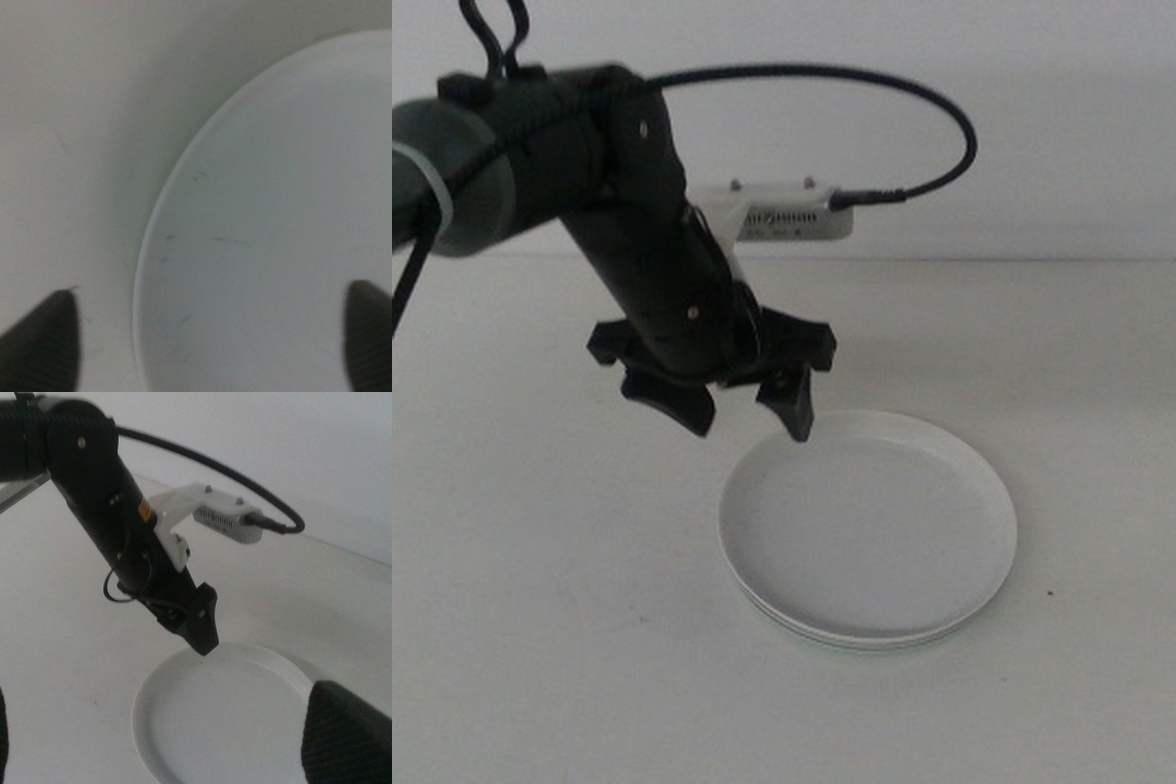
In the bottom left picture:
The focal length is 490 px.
Along the approach direction, how far must the gripper still advance to reach the bowl located at (227, 708), in mm? Just the number. 337
Exercise: find the lateral displacement from the fingertips to the bowl located at (227, 708). Measure in mm. Just the number. Count right as positive. 94
